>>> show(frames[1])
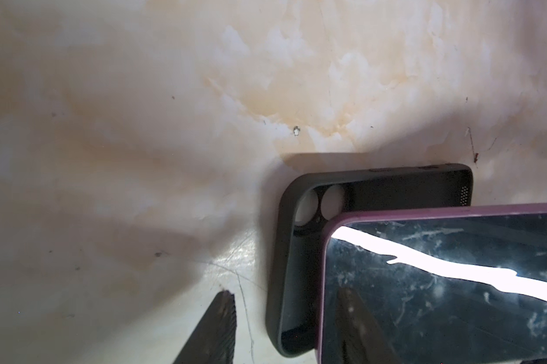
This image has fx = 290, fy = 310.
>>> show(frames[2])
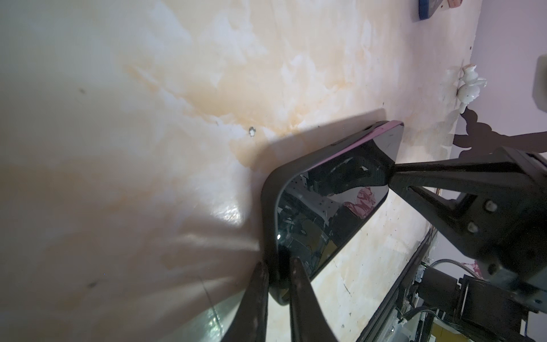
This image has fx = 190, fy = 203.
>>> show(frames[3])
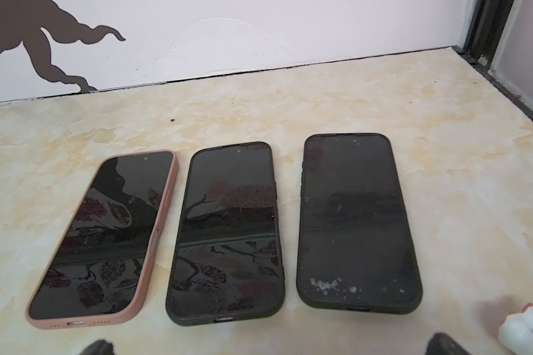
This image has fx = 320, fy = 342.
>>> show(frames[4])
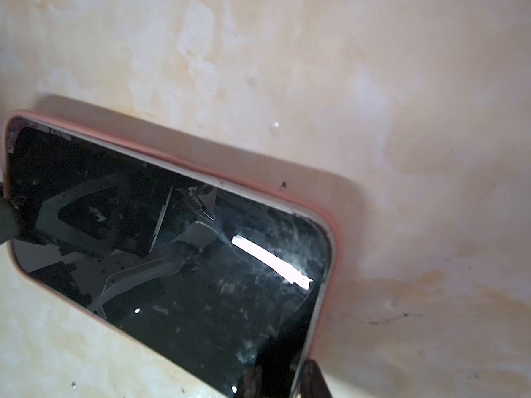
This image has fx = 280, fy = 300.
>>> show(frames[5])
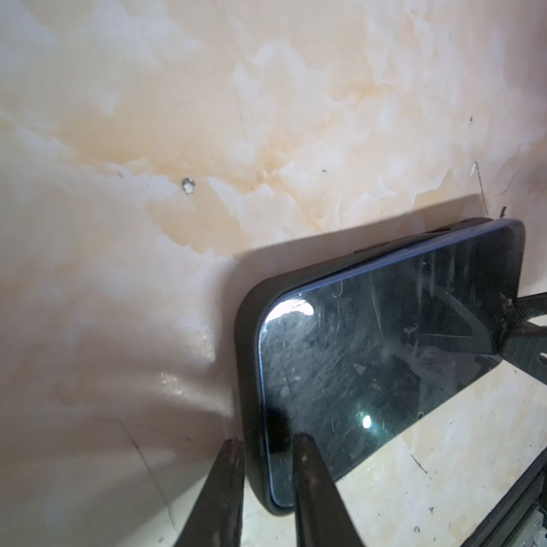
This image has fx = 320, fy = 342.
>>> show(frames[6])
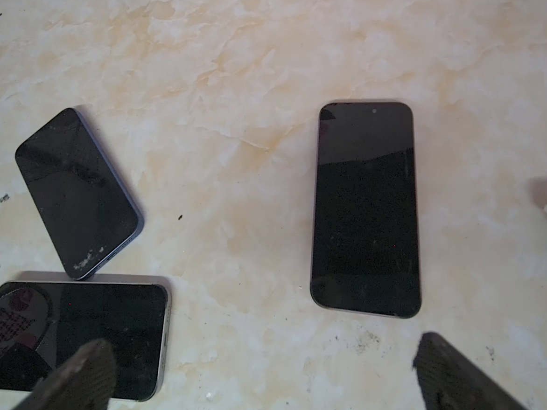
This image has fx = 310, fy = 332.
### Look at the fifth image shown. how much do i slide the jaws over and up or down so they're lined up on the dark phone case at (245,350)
To point right at the dark phone case at (245,350), I need to shift 0cm left and 3cm up.

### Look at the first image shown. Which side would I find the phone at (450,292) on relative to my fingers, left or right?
In the photo, the phone at (450,292) is found to the right of the gripper.

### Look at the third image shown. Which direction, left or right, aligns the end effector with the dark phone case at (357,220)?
To center on the dark phone case at (357,220), the arm must translate right.

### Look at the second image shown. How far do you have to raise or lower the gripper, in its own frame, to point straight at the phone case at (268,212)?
The vertical component of the phone case at (268,212)'s offset from the gripper axis, in the wrist image, is 3cm up.

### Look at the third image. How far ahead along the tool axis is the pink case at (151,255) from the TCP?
Looking down the gripper's axis, the fingertips are behind the pink case at (151,255) by 11cm.

